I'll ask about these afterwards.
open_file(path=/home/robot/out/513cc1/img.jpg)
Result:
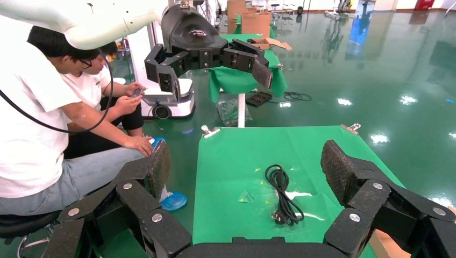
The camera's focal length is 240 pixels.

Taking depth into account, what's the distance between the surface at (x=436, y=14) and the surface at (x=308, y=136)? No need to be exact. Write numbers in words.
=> Twenty-seven feet
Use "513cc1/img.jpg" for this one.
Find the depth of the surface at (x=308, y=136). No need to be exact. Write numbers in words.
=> Three feet
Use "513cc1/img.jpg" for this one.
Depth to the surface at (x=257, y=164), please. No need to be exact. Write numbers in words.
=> Three feet
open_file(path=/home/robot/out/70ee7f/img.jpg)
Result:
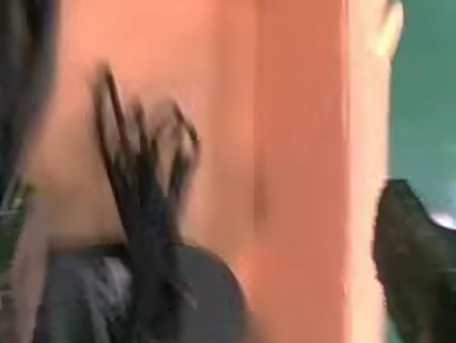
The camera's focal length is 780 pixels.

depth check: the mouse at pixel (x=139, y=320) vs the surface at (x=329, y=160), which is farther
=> The surface at (x=329, y=160)
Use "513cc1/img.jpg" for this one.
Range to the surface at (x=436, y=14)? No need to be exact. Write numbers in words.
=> Twenty-one feet
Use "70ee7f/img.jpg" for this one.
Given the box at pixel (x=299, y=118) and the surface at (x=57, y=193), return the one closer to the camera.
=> The surface at (x=57, y=193)
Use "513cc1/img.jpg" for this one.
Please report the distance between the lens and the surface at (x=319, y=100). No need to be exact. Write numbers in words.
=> Ten feet
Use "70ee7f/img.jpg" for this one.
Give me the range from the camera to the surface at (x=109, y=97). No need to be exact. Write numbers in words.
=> One foot
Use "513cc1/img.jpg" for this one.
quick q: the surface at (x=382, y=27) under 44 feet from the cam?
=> Yes
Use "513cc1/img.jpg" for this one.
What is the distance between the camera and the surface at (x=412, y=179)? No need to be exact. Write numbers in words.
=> Six feet
